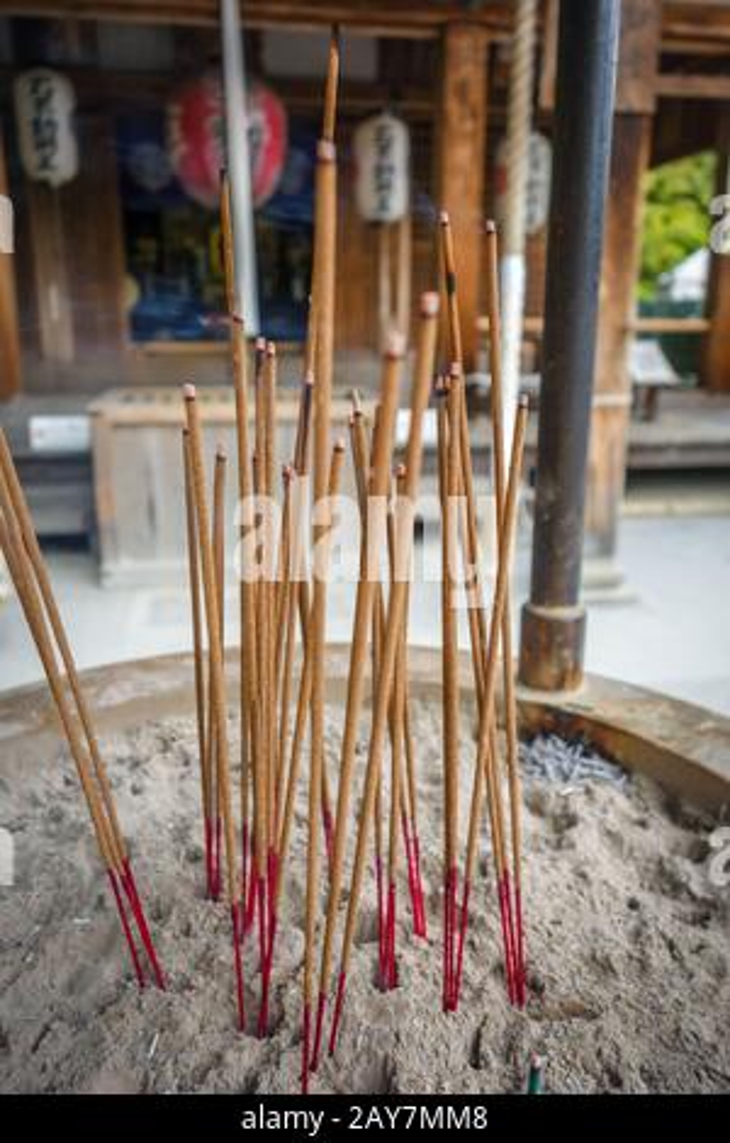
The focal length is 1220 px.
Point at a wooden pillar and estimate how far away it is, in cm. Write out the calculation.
Location: (463, 161)
Opposite edges: (461, 23), (468, 368)
Span in the image = sqrt((468 - 461)**2 + (368 - 23)**2) = 345 px
Physical span ~ 126.4 cm
Depth = focal length * physical span / span in the image = 1220 * 126.4 / 345 = 447.0 cm
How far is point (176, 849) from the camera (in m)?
2.09
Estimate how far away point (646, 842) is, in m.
2.08
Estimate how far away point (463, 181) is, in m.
4.51
